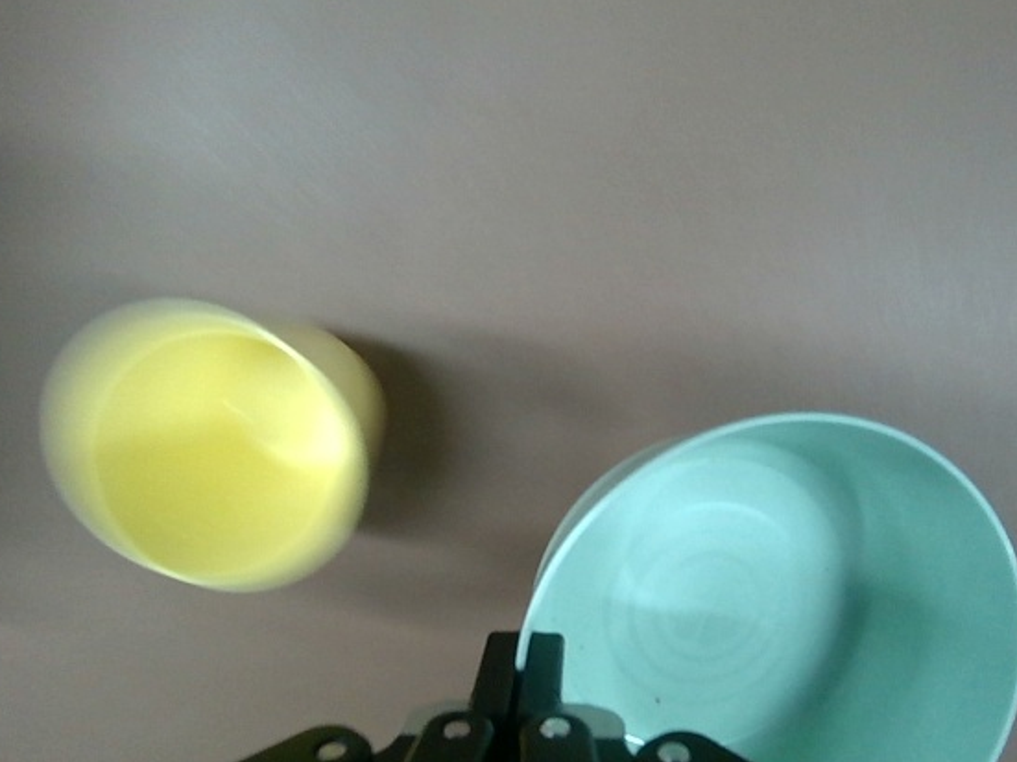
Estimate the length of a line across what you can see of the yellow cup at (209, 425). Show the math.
True span ≈ 8.3 cm
Edges: (175, 576), (236, 313)
Span in the image = √((236 - 175)² + (576 - 313)²) = 270 px
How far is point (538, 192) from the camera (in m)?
0.258
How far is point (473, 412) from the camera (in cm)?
27.5
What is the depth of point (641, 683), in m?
0.217
